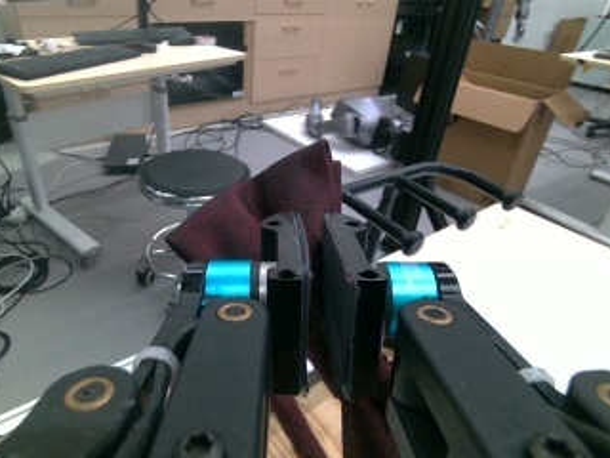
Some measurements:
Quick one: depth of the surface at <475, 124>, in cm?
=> Roughly 195.3 centimetres.
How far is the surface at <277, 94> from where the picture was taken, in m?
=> It's about 2.958 metres away.
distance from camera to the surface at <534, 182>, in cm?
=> I'd say 242.9 centimetres.
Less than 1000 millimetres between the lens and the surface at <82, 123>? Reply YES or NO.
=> NO
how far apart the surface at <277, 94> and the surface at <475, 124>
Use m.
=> Around 1.484 metres, point to point.
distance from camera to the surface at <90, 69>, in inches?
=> 45.0 inches from the camera.
